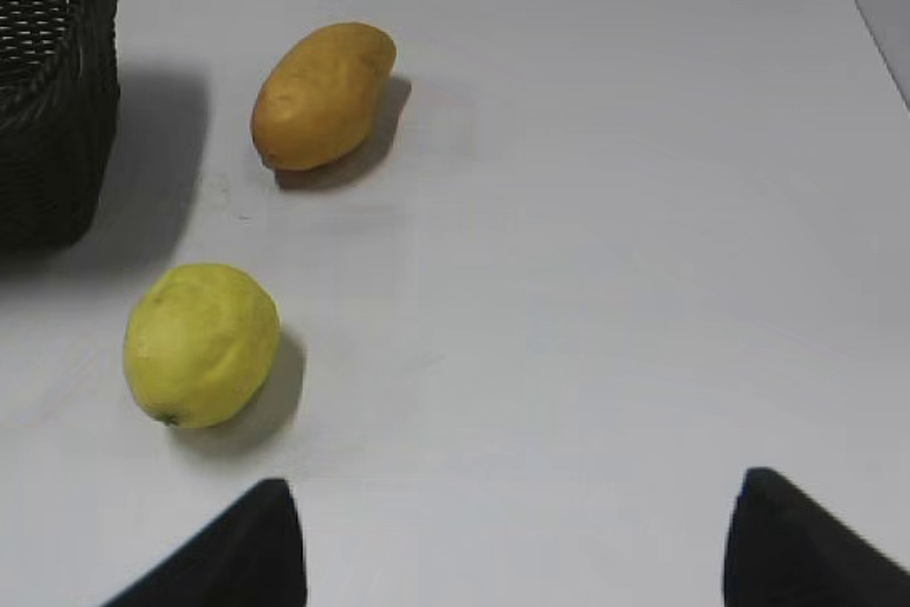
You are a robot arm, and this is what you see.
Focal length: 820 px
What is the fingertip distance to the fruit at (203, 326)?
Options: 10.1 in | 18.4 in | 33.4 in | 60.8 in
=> 10.1 in
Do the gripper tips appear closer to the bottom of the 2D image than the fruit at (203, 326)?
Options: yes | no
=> yes
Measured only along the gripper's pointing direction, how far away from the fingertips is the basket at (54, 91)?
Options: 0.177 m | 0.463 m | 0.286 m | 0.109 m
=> 0.286 m
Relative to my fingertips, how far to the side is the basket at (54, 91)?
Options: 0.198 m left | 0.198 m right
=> 0.198 m left
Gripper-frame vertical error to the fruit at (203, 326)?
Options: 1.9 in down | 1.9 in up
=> 1.9 in down
